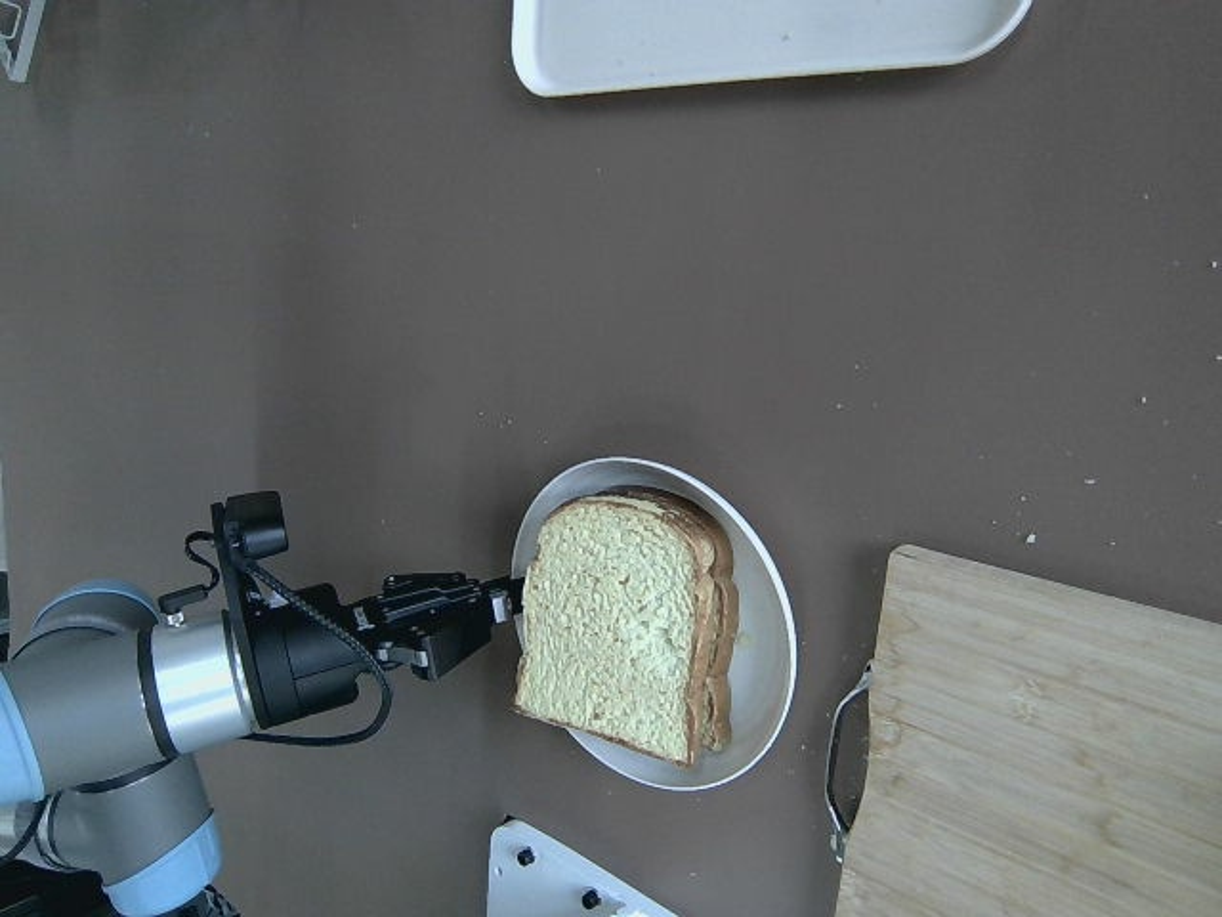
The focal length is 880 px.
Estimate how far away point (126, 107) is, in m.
0.907
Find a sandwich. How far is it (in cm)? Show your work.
Location: (615, 623)
Edges: (621, 744), (638, 490)
Size in the image = √((638 - 621)² + (744 - 490)²) = 255 px
Actual size ≈ 14.6 cm
Depth = focal length × actual size / size in the image = 880 × 14.6 / 255 = 50.4 cm
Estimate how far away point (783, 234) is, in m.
0.459
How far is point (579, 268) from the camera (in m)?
0.550
